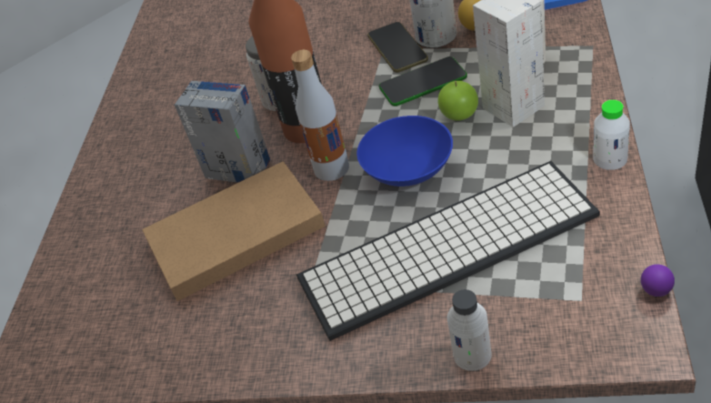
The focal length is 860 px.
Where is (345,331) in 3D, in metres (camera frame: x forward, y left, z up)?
(1.180, 0.013, -0.179)

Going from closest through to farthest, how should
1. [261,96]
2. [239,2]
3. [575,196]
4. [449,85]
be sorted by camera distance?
[575,196], [449,85], [261,96], [239,2]

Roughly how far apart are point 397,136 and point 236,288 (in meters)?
0.374

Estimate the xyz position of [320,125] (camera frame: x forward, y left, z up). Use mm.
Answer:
(1326, 54, 117)

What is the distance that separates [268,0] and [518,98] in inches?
16.90

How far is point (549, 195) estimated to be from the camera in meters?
1.276

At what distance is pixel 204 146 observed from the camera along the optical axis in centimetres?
140.5

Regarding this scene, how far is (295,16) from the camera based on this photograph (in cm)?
133.2

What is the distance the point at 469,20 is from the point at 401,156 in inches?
13.60

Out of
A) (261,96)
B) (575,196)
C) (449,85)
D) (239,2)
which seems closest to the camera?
(575,196)

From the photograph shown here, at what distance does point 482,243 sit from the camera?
1233mm

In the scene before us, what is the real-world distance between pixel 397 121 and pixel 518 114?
0.199m

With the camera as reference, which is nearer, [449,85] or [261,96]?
[449,85]

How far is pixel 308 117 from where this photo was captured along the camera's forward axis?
4.315 feet

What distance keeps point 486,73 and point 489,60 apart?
0.032 meters

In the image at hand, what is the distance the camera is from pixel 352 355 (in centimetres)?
115.9

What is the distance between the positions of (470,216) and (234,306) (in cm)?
37.3

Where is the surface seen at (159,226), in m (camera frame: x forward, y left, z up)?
(1.359, 0.311, -0.039)

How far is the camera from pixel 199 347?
121.5 cm

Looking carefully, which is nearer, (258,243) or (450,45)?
(258,243)

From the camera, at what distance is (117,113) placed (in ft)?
5.415

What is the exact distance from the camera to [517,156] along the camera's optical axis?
136.9cm
